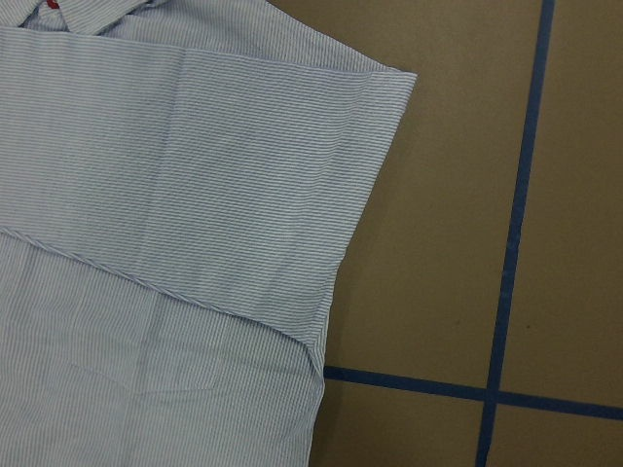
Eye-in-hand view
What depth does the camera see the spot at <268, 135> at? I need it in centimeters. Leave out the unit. 34.7
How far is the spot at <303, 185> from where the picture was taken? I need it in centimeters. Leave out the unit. 34.5
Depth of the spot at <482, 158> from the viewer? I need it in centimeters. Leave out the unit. 35.1
